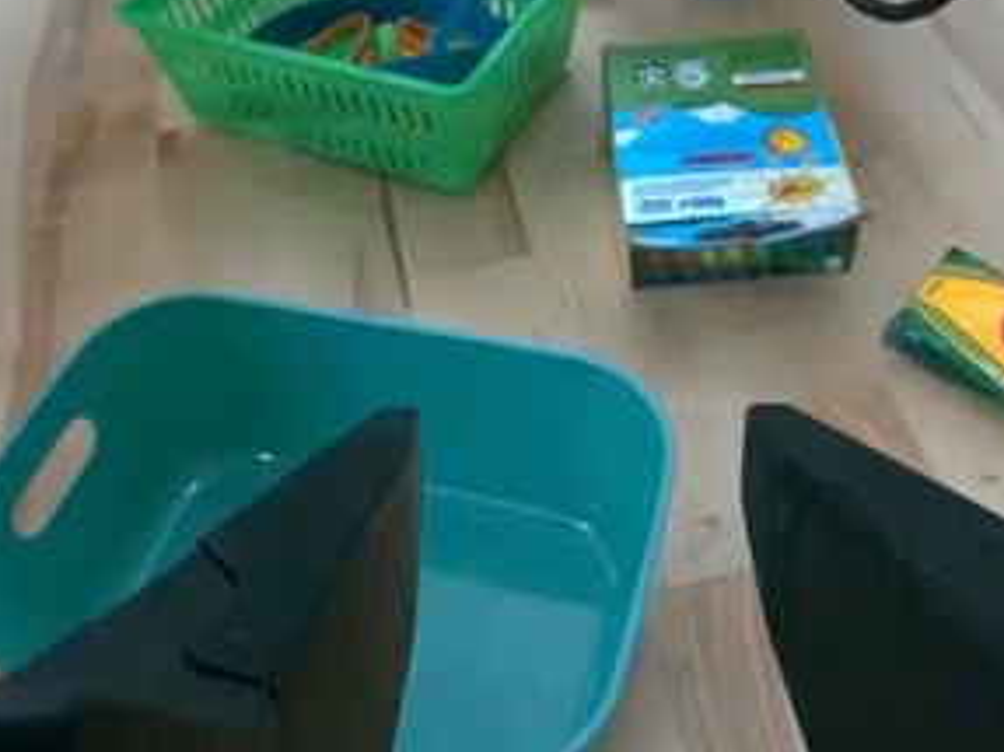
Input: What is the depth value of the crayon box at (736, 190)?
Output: 0.352 meters.
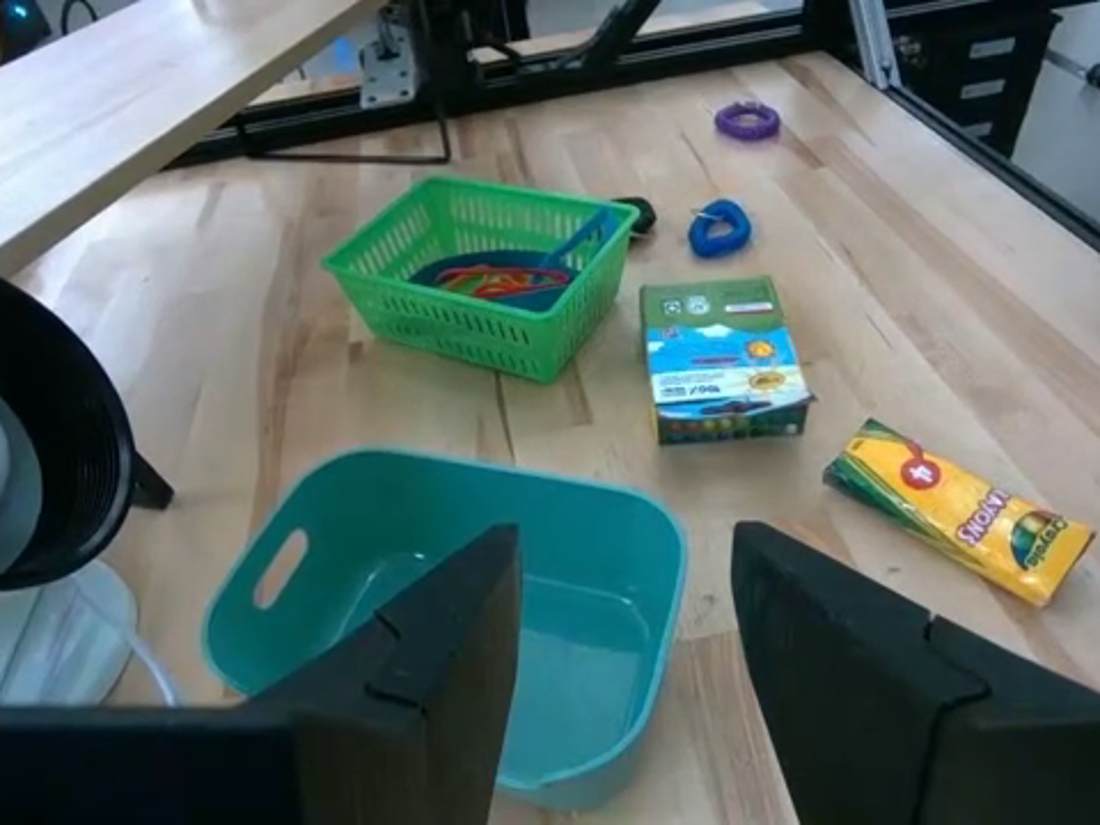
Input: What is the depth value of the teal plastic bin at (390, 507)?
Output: 0.308 meters.
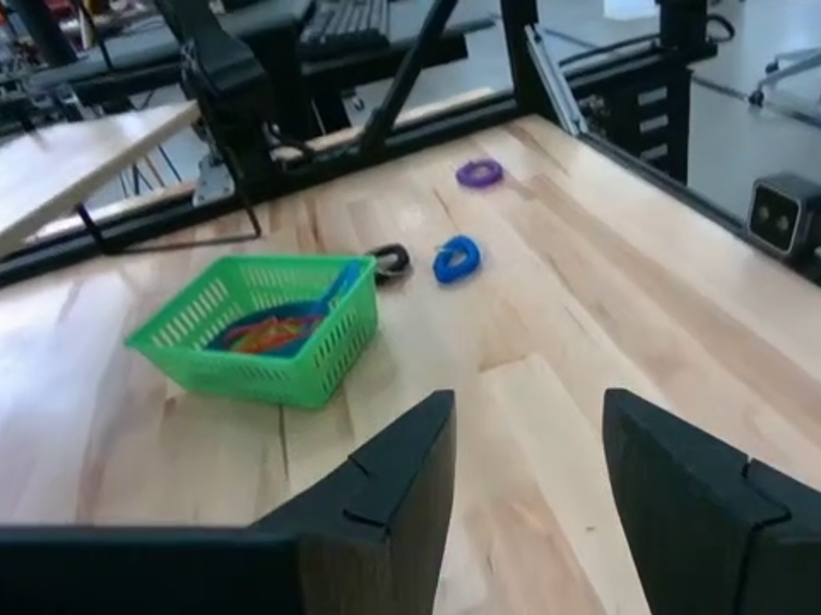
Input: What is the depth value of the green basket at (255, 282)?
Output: 0.452 meters.
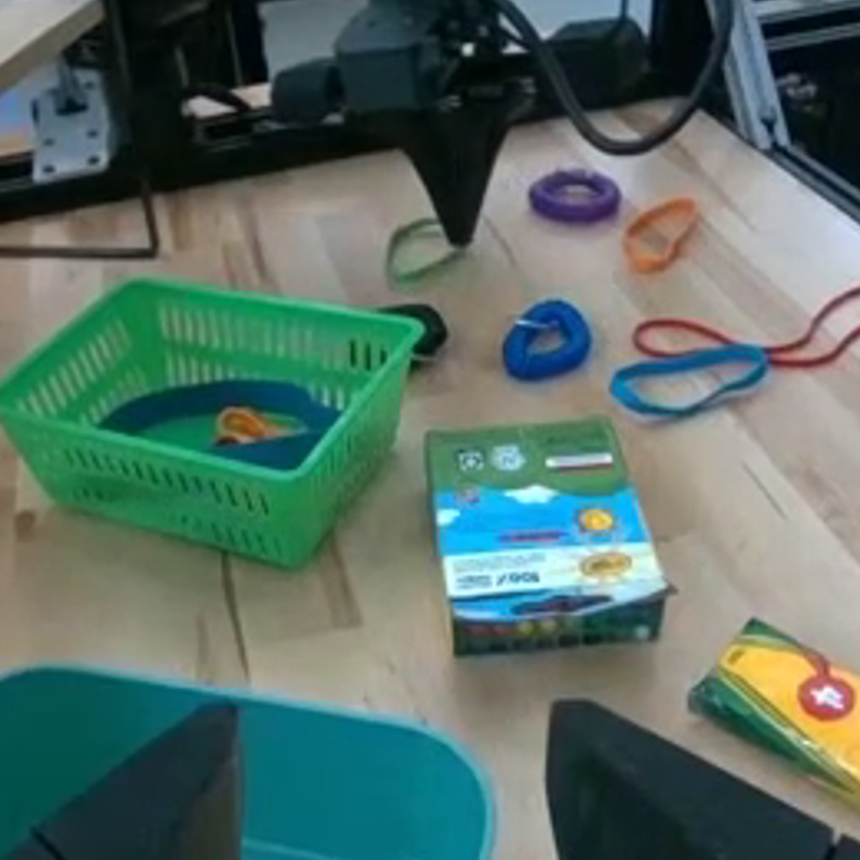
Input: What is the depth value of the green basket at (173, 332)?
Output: 0.495 meters.
